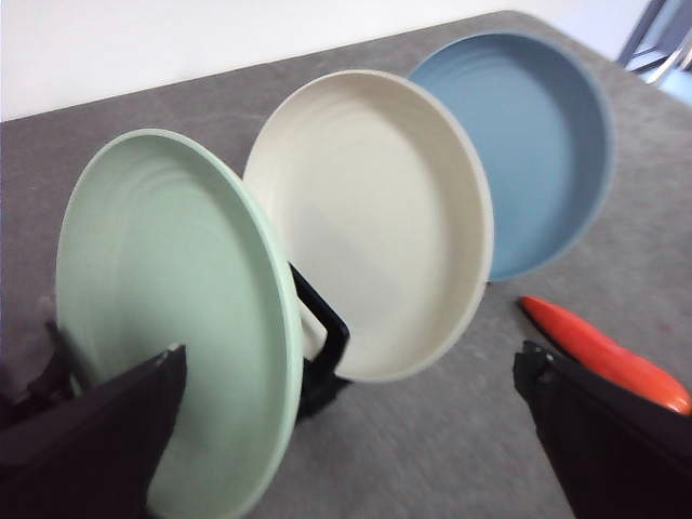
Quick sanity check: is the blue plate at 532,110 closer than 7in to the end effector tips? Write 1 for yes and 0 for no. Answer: 0
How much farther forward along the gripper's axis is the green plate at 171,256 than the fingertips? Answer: 13.7cm
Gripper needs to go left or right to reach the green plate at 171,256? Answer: left
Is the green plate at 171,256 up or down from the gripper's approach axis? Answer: down
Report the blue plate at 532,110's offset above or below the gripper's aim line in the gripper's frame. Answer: 4.6cm up
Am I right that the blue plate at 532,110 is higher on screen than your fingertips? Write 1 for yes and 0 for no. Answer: 1
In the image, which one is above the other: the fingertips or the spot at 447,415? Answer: the fingertips
